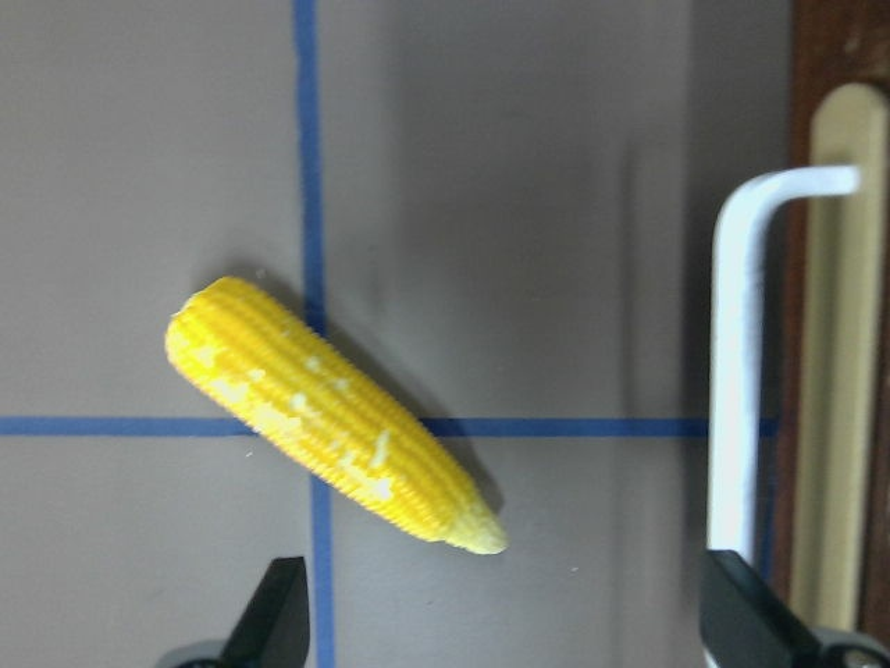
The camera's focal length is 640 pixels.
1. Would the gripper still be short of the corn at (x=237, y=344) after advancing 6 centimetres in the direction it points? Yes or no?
Yes.
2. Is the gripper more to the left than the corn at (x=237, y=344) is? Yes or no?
No.
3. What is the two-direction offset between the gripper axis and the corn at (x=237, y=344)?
10.0 centimetres left and 4.2 centimetres up.
